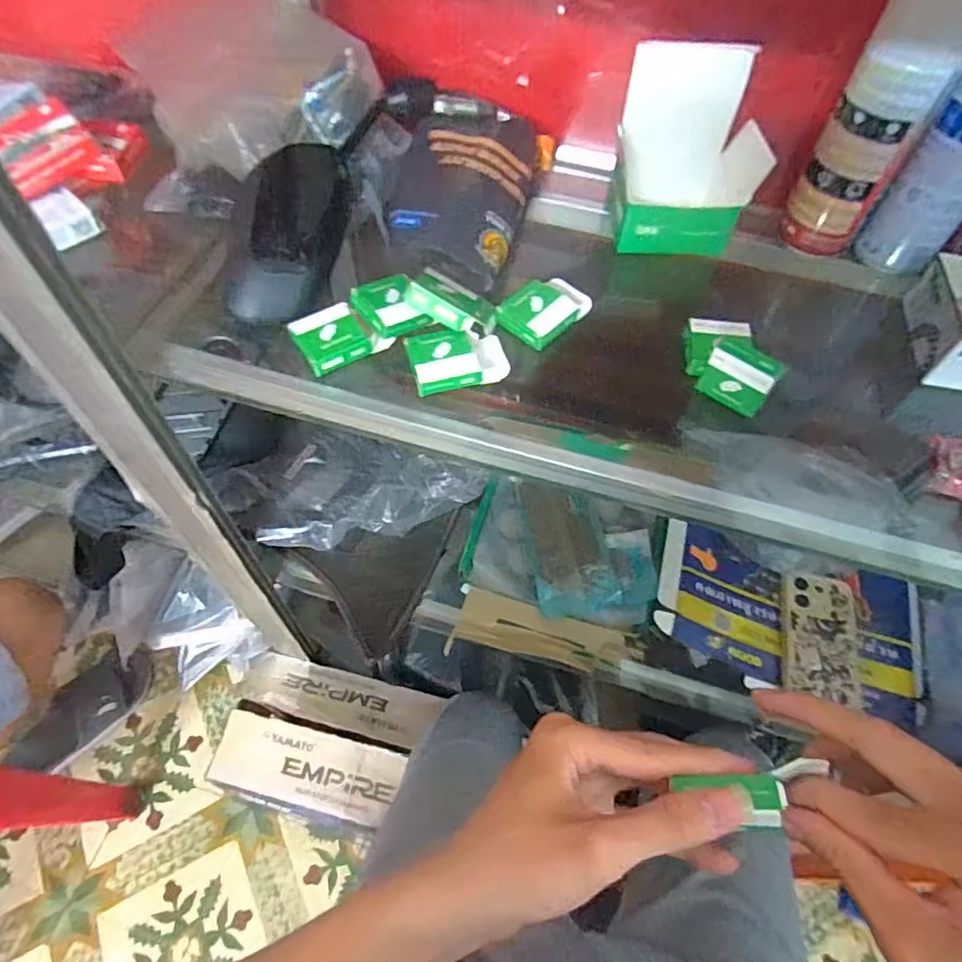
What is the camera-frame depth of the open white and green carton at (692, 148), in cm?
49.4
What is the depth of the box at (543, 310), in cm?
47.5
